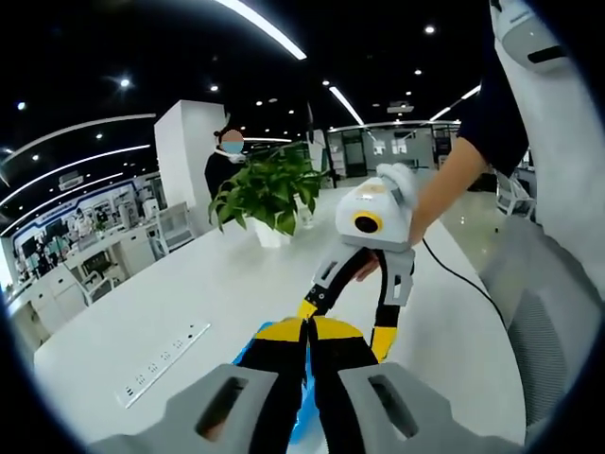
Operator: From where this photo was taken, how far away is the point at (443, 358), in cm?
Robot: about 19.0 cm
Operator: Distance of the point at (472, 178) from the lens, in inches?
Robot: about 8.6 in
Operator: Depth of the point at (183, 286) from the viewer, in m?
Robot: about 0.518 m
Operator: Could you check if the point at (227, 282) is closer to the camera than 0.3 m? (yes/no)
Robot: no
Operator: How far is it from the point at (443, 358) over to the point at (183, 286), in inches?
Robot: about 26.3 in
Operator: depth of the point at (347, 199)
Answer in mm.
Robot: about 182 mm
